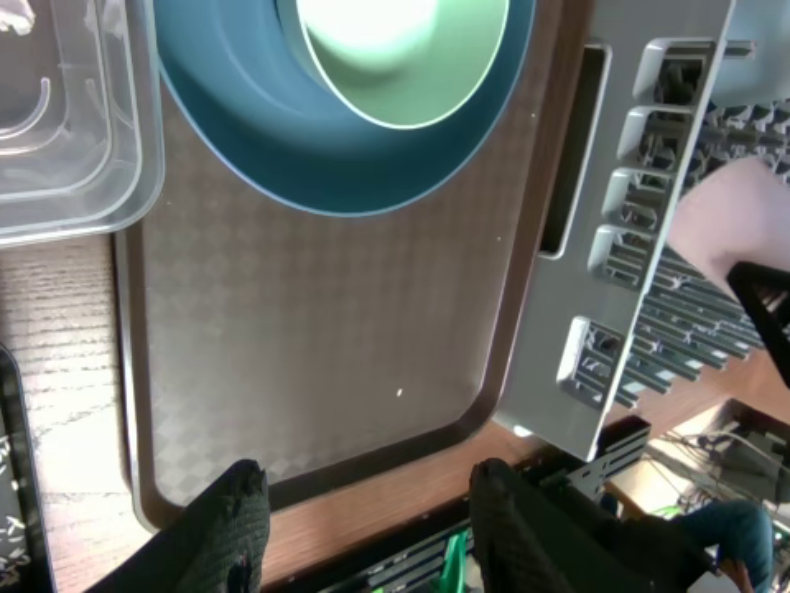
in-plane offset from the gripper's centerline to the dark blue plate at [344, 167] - 0.010 m left, then 0.008 m up.
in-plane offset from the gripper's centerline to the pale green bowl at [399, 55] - 0.019 m right, then 0.062 m up.
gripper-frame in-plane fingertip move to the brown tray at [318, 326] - 0.029 m left, then 0.094 m down.
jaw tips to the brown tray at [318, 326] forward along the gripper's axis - 0.226 m.
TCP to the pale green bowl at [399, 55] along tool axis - 0.253 m.
